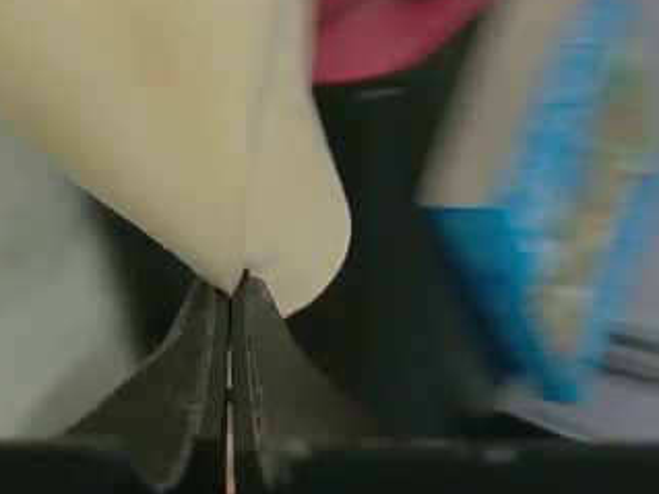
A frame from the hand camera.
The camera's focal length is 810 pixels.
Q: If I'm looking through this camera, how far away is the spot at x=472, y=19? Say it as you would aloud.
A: three hundred nine millimetres
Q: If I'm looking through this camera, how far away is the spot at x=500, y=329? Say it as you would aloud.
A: three hundred sixty millimetres
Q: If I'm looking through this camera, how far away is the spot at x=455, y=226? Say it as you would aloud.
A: two hundred ninety-eight millimetres
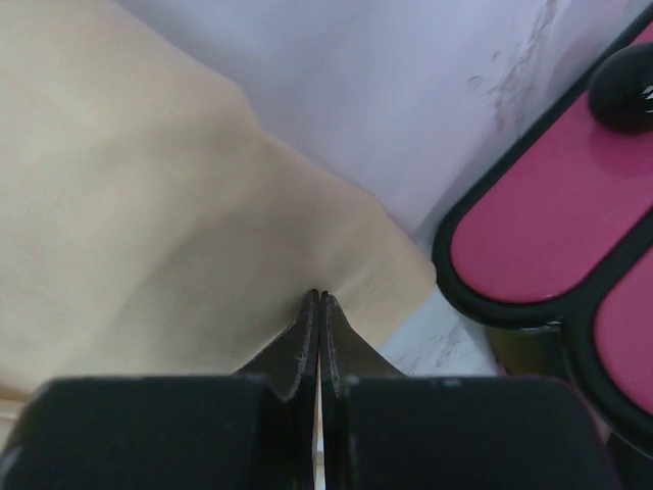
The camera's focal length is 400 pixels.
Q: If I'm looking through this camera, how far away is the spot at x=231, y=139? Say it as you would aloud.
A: one hundred five millimetres
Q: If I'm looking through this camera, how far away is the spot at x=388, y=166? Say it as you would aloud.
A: one hundred forty-two millimetres
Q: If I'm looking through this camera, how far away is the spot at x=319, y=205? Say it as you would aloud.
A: one hundred thirty-two millimetres
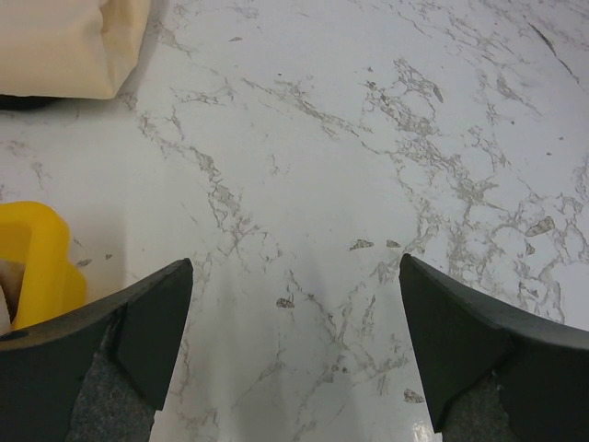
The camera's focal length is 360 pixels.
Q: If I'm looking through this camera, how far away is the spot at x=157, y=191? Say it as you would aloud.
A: two hundred forty-seven millimetres
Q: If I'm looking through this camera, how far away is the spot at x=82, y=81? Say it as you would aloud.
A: two hundred forty-two millimetres
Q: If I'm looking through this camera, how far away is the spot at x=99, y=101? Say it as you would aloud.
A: two hundred eighty-five millimetres
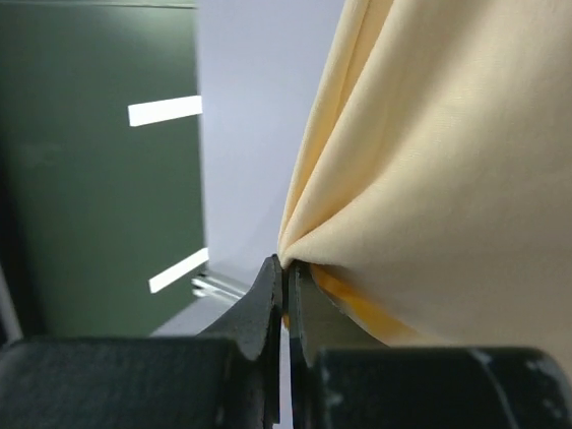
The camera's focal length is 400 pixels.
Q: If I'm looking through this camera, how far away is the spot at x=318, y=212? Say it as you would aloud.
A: one hundred thirty-six millimetres
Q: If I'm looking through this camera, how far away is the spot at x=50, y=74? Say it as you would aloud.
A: eight hundred forty-nine millimetres
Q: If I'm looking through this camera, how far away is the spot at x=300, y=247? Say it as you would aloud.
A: one hundred thirty-two millimetres
